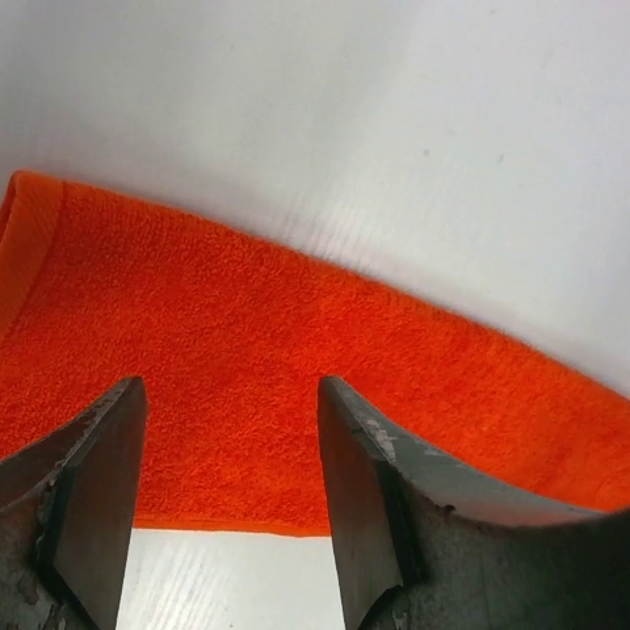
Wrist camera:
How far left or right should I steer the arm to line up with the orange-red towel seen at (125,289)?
3.4 centimeters to the left.
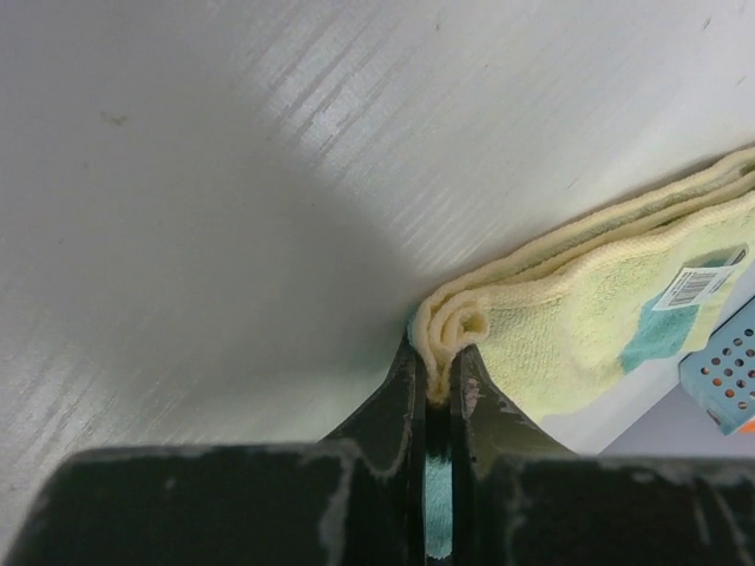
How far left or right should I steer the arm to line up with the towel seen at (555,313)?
3.6 centimeters to the right.
